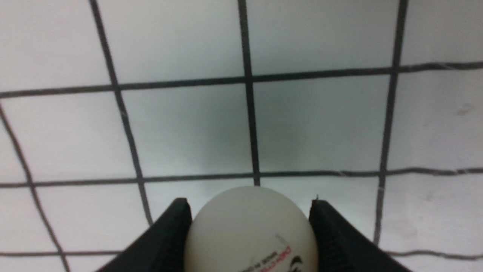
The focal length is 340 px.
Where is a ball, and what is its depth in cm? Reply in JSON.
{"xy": [250, 232], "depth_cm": 8.6}
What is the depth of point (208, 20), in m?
0.107
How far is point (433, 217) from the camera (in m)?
0.131
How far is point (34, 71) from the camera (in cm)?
11.9
